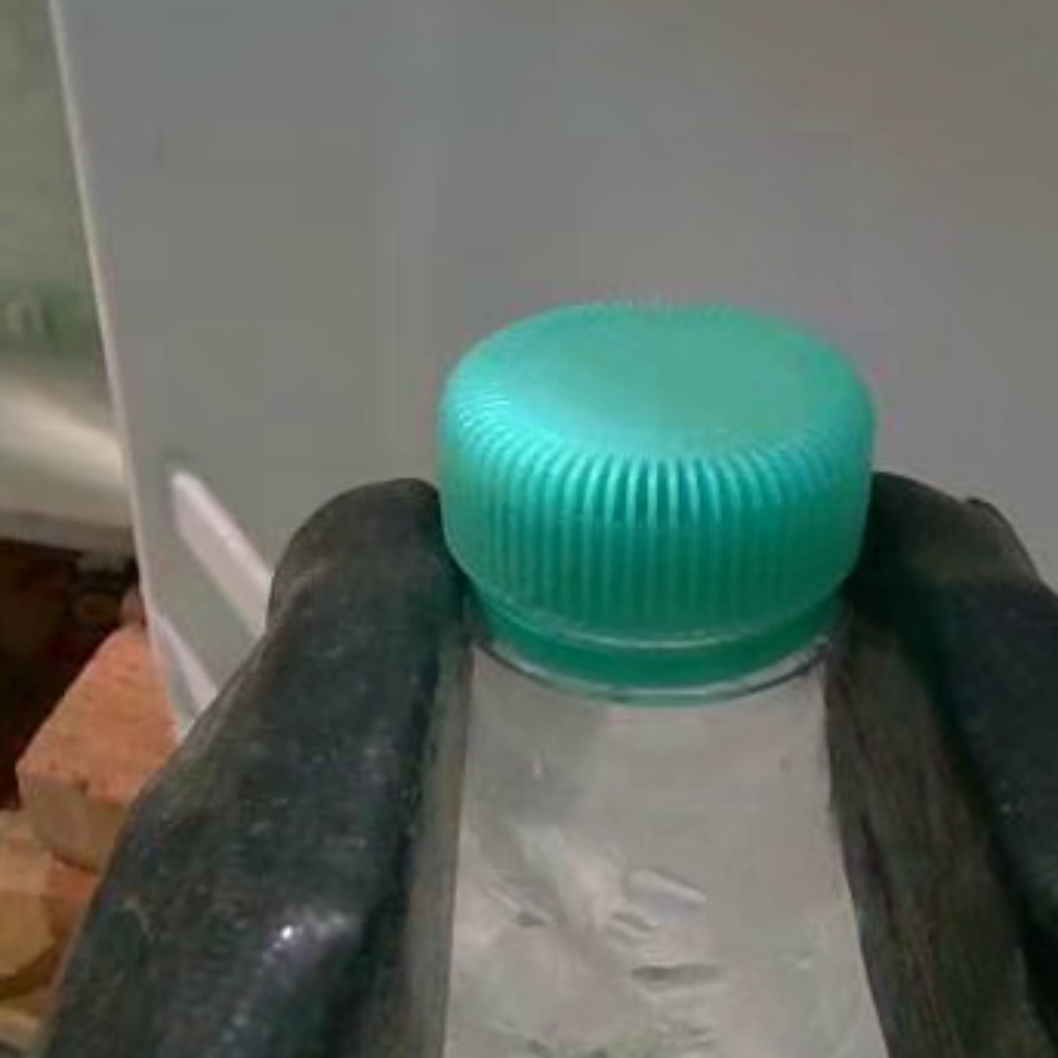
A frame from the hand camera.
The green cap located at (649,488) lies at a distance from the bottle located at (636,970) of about 5.2 centimeters.
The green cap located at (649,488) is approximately 2.8 centimeters in width.
